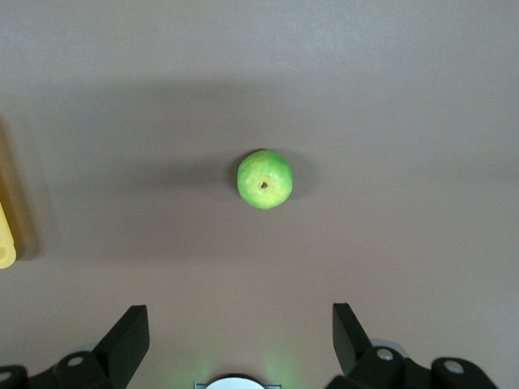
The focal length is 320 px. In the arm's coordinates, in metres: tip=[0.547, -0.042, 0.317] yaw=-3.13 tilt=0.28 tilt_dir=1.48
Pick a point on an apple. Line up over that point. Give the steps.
Apple: at (263, 179)
Where the gripper would land: (257, 161)
Gap right in the picture ≈ 0.010 m
Gap up in the picture ≈ -0.020 m
Picture right, in the arm's axes = (cos(yaw), sin(yaw)) = (cos(-3.13), sin(-3.13)) = (-1.000, -0.012)
Picture up, in the arm's axes = (-sin(yaw), cos(yaw)) = (0.012, -1.000)
Move = gap right × picture right + gap up × picture up = 0.010 × (-1.000, -0.012) + (-0.020) × (0.012, -1.000) = (-0.010, 0.020) m
Target = tip + move = (0.547, -0.042) + (-0.010, 0.020) = (0.537, -0.022) m
Distance to move = √((-0.010)² + 0.020²) = 0.022 m
Already lined up (within 0.02 m)? 0.022 ≥ 0.02, so no
